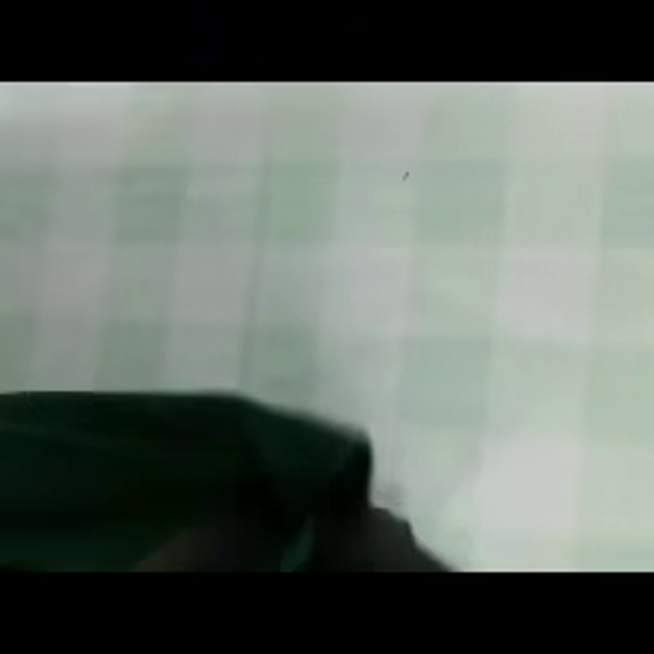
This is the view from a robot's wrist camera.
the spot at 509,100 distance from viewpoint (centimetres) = 32
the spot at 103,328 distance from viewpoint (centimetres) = 36
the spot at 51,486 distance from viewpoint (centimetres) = 32
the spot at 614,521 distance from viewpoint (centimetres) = 28
